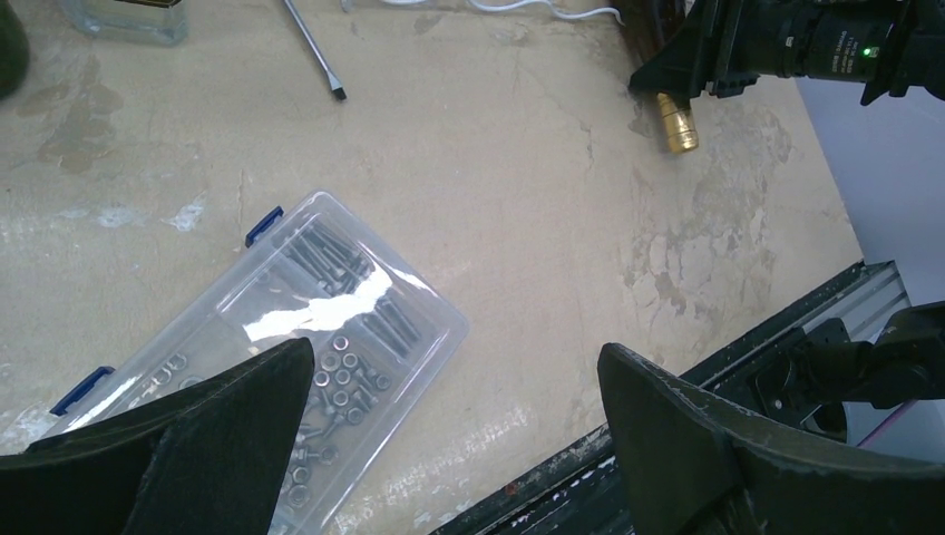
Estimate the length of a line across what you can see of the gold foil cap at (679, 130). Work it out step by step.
Actual size ≈ 5.7 cm
Opposite edges: (672, 96), (685, 152)
Size in pixels = √((685 − 672)² + (152 − 96)²) = 57 px
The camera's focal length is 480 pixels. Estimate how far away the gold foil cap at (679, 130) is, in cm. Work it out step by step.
Depth = focal length × actual size / size in pixels = 480 × 5.7 / 57 = 48.0 cm
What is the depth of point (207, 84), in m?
0.32
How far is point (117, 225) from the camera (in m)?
0.28
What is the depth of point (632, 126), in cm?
50.3
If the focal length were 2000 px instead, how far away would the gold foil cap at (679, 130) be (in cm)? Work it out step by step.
Depth = focal length × actual size / size in pixels = 2000 × 5.7 / 57 = 200.0 cm
